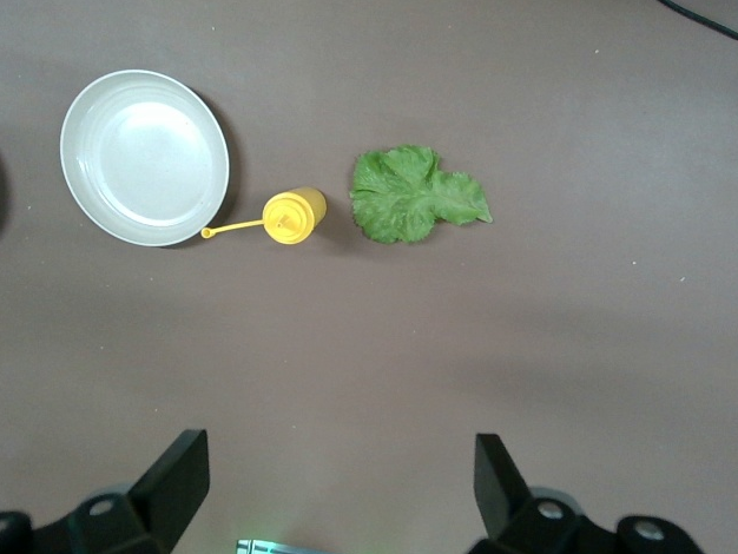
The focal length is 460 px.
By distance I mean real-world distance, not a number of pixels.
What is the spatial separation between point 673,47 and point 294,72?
0.43 m

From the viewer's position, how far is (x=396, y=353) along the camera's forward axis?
59.6 centimetres

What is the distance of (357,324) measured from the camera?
0.59m

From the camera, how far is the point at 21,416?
64.3cm

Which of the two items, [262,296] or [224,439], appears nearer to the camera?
[262,296]

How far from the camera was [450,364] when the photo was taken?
23.47 inches

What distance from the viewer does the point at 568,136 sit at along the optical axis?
526 mm

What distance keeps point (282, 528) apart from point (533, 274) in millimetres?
510

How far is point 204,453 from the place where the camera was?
149 millimetres

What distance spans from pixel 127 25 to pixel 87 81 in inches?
3.23

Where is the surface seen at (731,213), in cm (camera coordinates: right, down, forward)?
(43.5, -7.6, 53.6)

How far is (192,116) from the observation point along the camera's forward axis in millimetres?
531

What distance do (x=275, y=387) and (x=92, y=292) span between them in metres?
0.27

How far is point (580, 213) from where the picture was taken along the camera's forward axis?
54.5cm

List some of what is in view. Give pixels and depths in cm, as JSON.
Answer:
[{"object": "lettuce leaf", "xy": [413, 196], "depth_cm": 53.7}, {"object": "beige plate", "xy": [142, 157], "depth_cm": 54.8}, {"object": "yellow squeeze bottle", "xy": [295, 215], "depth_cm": 40.9}]

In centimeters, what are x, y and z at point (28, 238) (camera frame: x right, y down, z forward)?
(-43.6, -4.9, 58.5)

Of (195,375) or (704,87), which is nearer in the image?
(704,87)

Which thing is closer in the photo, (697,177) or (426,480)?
(697,177)
